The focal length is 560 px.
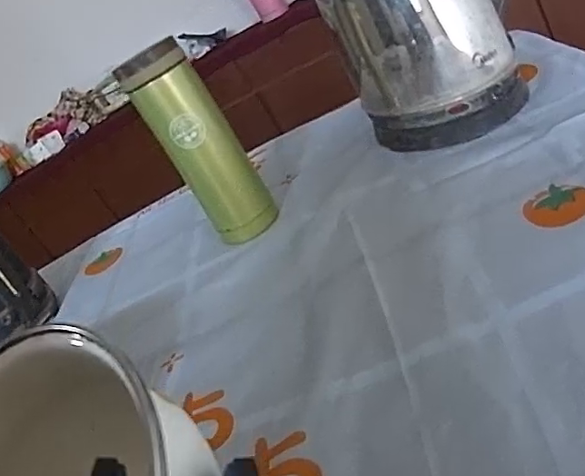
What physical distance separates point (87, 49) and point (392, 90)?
2.25m

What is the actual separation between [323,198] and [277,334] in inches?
6.69

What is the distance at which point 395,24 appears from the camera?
1.442 ft

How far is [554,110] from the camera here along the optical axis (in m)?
0.43

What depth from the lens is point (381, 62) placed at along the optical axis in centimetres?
46.4

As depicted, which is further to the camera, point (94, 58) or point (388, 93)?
point (94, 58)

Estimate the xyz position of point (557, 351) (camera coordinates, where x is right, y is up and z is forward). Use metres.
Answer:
(0.126, -0.046, 0.237)

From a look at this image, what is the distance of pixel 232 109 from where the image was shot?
7.028 ft

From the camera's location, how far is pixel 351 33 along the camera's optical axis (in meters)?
0.47

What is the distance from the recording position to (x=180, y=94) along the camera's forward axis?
1.423 ft

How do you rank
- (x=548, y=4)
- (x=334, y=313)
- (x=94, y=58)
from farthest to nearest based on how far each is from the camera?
(x=94, y=58), (x=548, y=4), (x=334, y=313)

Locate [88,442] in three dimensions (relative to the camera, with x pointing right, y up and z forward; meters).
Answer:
(-0.057, -0.058, 0.143)

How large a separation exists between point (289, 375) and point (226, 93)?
1.93 meters

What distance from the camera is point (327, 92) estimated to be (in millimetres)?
2128

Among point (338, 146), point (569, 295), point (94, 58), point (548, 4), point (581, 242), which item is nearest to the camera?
point (569, 295)

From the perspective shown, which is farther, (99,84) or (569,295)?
(99,84)

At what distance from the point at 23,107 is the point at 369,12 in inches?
96.84

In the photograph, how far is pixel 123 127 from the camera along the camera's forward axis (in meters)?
2.14

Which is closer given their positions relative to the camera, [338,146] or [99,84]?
[338,146]

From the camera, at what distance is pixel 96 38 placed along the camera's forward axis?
7.640 ft

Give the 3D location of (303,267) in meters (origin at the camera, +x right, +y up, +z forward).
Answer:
(0.008, -0.021, 0.402)

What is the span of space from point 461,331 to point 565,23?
220.3cm

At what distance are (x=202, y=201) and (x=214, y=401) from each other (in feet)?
0.69
